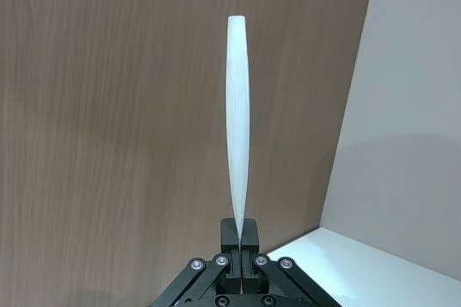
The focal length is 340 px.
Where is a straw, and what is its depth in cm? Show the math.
Position in the image: (236, 119)
Opposite edges: (237, 16), (237, 236)
Apparent span = 236 - 16 = 220 px
Real span ≈ 11.0 cm
Distance from the camera = focal length · real span / apparent span = 340 · 11.0 / 220 = 17.0 cm
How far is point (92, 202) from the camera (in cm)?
35.6
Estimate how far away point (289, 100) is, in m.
0.61
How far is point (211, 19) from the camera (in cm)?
42.3
